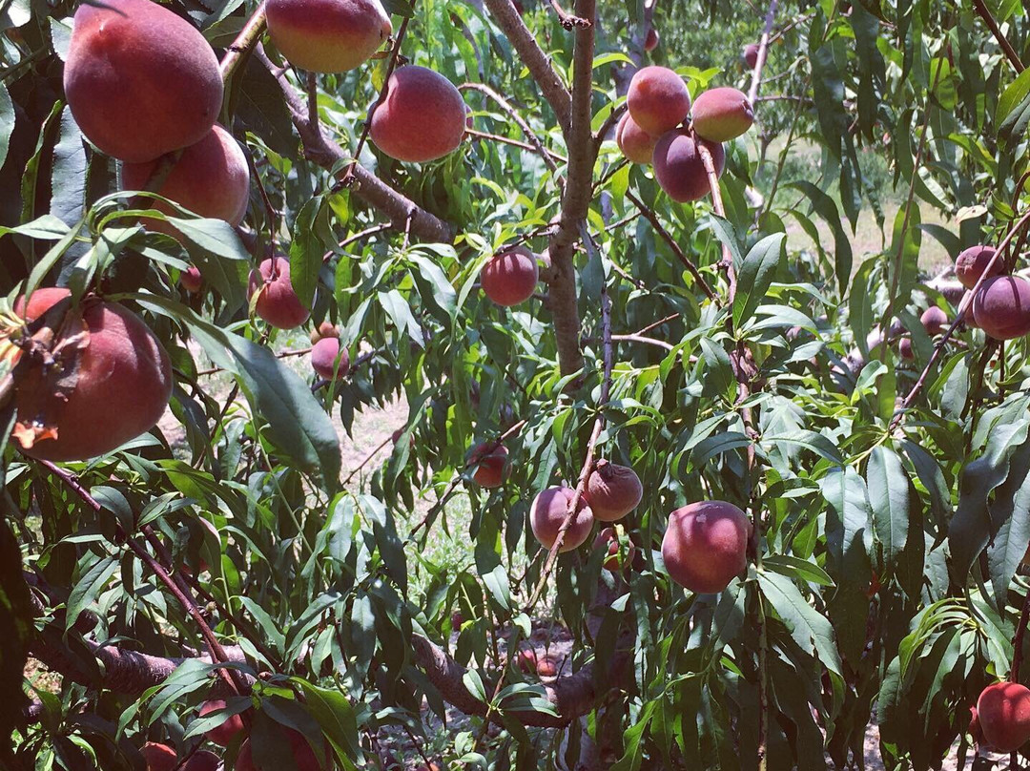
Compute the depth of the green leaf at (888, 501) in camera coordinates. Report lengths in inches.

It's about 36.4 in away.

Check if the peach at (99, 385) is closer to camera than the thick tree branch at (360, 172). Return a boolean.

True

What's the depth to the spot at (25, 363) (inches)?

The depth is 23.4 in.

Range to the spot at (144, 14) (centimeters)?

About 67.0 cm.

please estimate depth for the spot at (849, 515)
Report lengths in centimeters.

Around 91.4 cm.

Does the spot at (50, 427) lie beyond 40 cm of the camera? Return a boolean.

True

